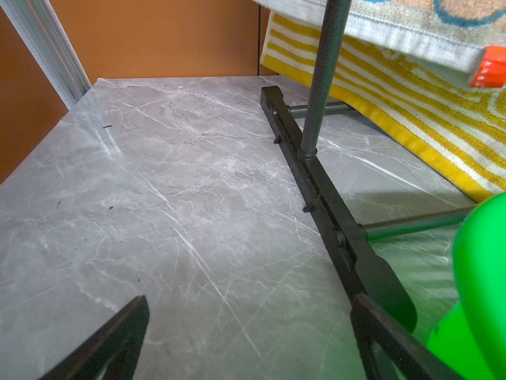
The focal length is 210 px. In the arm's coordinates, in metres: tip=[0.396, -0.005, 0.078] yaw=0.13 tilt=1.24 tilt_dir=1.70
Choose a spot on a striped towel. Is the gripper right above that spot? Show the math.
Striped towel: pixel (487, 135)
Spot straight below the gripper: (251, 339)
Gap right in the picture ≈ 0.244 m
Gap up in the picture ≈ 0.158 m
Picture right, in the arm's axes = (cos(yaw), sin(yaw)) = (cos(0.13), sin(0.13)) = (0.992, 0.130)
Picture up, in the arm's axes = (-sin(yaw), cos(yaw)) = (-0.130, 0.992)
Move = gap right · picture right + gap up · picture up = 0.244 · (0.992, 0.130) + 0.158 · (-0.130, 0.992) = (0.222, 0.188) m
New position = tip + move = (0.396, -0.005) + (0.222, 0.188) = (0.618, 0.183) m
Distance to move = √(0.222² + 0.188²) = 0.291 m
Lined up (within 0.02 m)? 0.291 ≥ 0.02, so no
